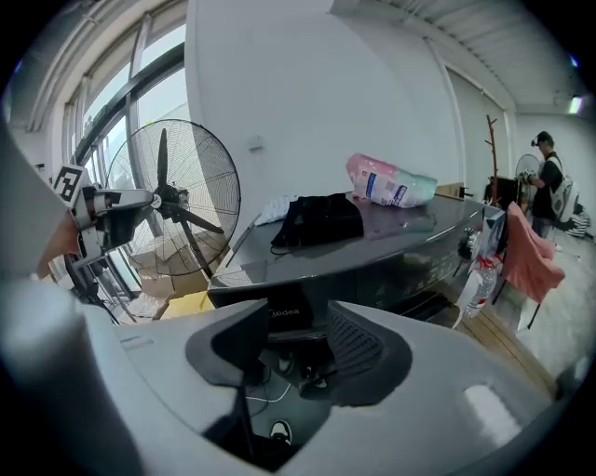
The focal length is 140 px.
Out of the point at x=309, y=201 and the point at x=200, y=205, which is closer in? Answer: the point at x=309, y=201
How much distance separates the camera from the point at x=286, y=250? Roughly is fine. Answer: 235 mm
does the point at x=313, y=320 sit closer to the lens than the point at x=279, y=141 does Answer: yes
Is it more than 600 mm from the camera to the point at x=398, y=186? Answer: no
